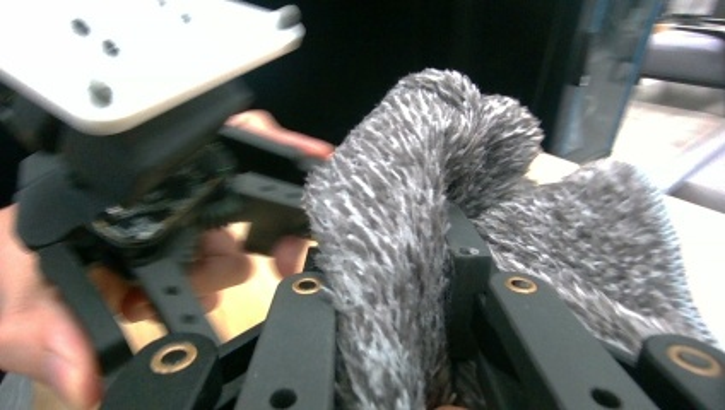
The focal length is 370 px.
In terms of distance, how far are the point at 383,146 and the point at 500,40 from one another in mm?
1393

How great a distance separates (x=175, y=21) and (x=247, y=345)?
0.239 feet

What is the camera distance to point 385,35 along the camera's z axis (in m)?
1.246

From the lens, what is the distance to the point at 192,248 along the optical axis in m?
0.122

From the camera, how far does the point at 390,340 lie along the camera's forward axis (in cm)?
6.7

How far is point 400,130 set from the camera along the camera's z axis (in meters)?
0.087

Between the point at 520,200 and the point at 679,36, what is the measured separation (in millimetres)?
3100

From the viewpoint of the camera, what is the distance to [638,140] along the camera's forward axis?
2012 mm

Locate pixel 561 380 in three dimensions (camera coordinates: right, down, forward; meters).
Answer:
(0.027, 0.024, 0.050)

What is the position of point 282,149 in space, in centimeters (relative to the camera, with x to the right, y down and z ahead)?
(-3.1, -2.2, 14.8)

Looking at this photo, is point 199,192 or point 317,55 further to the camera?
point 317,55

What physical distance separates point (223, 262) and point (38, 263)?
0.247 ft

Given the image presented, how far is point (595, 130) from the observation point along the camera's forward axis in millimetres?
1656

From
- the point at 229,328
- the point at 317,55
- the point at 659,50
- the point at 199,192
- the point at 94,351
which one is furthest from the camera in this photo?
the point at 659,50

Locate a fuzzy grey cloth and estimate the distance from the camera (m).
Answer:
[411,231], 0.076 m

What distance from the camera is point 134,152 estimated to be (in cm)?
8.1

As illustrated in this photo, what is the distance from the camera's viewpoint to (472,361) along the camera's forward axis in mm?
81

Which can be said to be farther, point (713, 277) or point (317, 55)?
point (317, 55)
